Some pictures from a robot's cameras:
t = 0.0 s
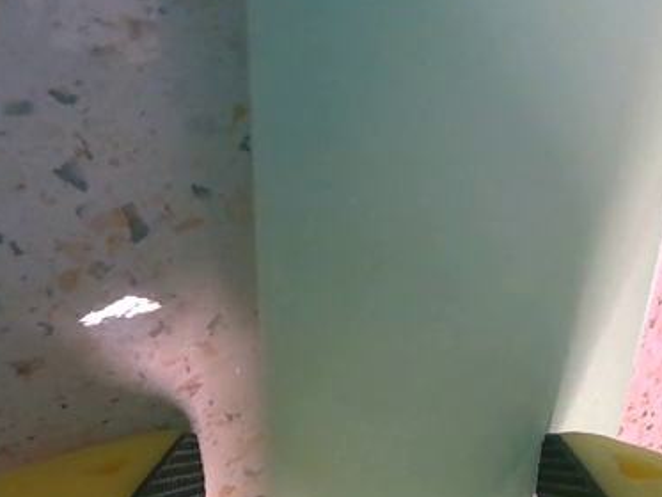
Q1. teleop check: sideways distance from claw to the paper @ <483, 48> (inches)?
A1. 0.5 inches to the right

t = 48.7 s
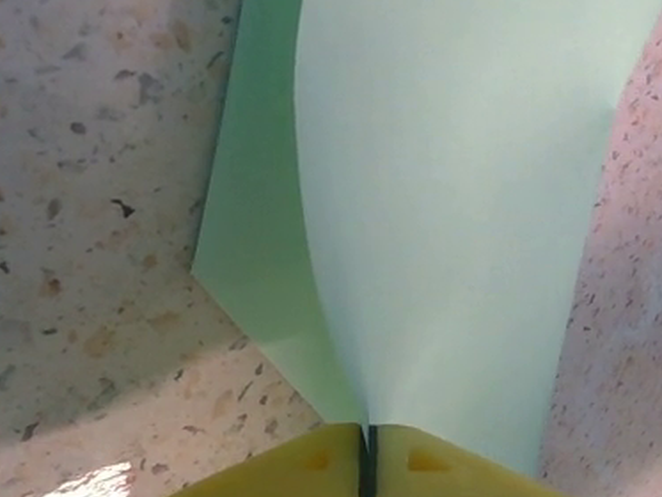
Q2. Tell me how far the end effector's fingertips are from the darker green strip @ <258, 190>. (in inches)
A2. 1.6 inches

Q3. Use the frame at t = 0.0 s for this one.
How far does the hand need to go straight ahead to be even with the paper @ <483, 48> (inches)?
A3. 0.7 inches

